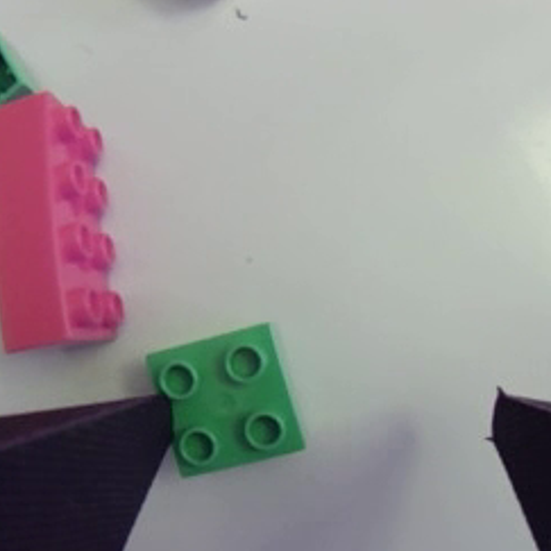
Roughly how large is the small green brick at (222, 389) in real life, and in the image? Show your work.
Actual span: about 3.0 cm
Edges: (208, 339), (243, 464)
Span in the image = sqrt((243 - 208)^2 + (464 - 339)^2) = 130 px
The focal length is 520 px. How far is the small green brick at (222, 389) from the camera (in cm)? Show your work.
Distance = focal length * actual span / span in the image = 520 * 3.0 / 130 = 12.0 cm
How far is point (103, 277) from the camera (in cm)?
13.1
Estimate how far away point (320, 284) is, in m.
0.138
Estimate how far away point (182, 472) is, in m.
0.114
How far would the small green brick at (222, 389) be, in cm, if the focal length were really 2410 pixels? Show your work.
Distance = focal length * actual span / span in the image = 2410 * 3.0 / 130 = 55.6 cm
